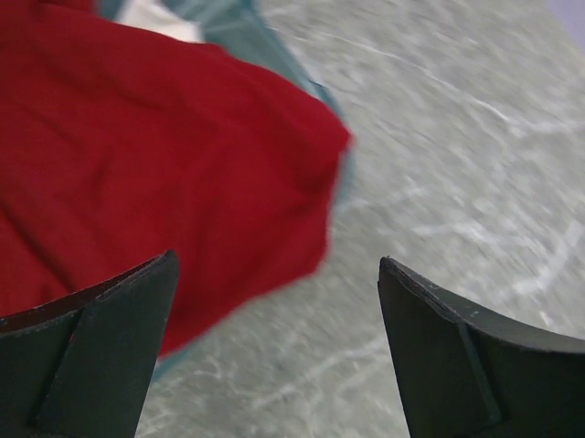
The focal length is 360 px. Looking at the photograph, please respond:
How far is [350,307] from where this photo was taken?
1.211 feet

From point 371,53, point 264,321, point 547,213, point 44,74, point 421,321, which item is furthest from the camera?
point 547,213

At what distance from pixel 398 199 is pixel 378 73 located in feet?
0.461

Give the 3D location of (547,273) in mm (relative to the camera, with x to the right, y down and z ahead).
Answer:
(306, 62, 422)

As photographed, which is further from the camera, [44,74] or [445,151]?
[445,151]

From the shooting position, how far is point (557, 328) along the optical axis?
1.379 ft

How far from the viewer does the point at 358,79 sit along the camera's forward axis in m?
0.386

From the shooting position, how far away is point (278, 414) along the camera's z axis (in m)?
0.348

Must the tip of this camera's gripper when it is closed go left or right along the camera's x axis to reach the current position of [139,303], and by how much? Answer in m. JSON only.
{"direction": "left", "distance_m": 0.042}

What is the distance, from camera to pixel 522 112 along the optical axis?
428mm

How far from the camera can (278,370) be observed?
0.350 metres

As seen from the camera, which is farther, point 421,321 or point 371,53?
point 371,53

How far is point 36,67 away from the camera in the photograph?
0.844 ft

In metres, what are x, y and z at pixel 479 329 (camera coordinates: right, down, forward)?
(0.041, 0.024, 0.077)

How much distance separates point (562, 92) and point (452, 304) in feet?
1.613

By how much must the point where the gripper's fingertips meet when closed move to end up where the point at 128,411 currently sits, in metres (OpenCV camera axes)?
(-0.043, 0.040, -0.042)

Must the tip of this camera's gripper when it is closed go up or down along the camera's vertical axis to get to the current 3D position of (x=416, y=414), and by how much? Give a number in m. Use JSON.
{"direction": "down", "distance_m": 0.039}

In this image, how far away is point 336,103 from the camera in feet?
1.244

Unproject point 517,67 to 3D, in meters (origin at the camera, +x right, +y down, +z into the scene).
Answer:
(0.276, -0.188, 0.431)

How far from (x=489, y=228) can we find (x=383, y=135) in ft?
0.541

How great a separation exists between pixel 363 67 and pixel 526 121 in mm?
215

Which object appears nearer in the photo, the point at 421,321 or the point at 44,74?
the point at 421,321

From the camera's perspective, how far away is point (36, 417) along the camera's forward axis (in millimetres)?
72

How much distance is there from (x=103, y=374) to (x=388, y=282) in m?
0.097

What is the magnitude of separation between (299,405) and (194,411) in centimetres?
10.1

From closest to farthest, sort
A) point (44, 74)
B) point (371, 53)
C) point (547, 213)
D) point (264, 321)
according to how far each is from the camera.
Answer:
point (44, 74), point (264, 321), point (371, 53), point (547, 213)

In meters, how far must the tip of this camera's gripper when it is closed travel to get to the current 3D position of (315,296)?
0.223
